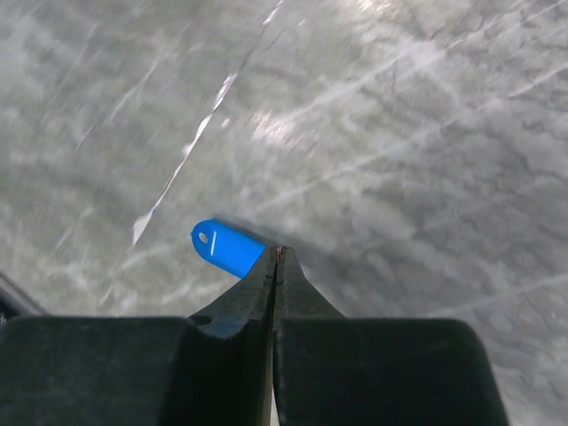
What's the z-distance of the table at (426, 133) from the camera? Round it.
5 inches from the camera.
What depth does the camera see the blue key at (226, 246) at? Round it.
Roughly 6 inches from the viewpoint.
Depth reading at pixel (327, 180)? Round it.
The camera is 6 inches from pixel (327, 180).
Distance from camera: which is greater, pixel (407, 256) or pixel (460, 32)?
I'd go with pixel (407, 256).
